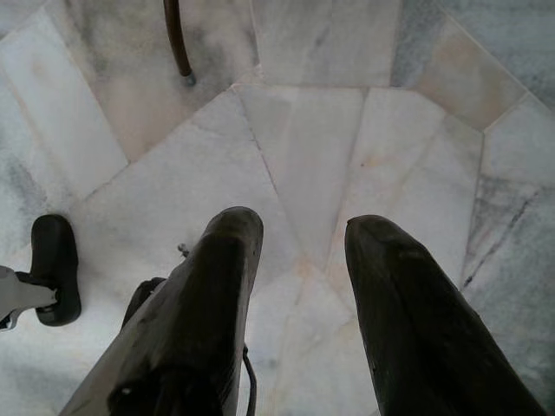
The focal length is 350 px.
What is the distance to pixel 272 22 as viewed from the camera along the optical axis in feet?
2.077

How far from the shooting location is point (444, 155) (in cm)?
65.4

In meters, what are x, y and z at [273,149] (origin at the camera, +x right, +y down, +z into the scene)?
(-0.005, -0.101, 0.639)

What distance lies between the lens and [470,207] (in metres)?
0.658

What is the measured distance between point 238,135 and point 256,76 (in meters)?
0.112

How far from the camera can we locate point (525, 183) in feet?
2.165

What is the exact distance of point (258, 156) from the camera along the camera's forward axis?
2.092 feet

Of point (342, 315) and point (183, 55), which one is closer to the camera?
point (183, 55)

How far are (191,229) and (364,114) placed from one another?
382 millimetres

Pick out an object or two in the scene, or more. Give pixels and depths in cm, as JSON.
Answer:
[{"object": "pale marble floor tiles", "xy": [303, 129], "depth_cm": 64.0}]

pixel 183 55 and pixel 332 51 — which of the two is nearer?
pixel 183 55

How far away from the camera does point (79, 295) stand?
2.071ft

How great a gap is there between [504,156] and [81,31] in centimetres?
81.0

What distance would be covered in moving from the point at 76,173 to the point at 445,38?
72.2cm

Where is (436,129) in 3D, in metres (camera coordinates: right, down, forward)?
(0.301, -0.141, 0.652)

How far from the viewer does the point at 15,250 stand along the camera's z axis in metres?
0.625

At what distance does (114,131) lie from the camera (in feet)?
2.054
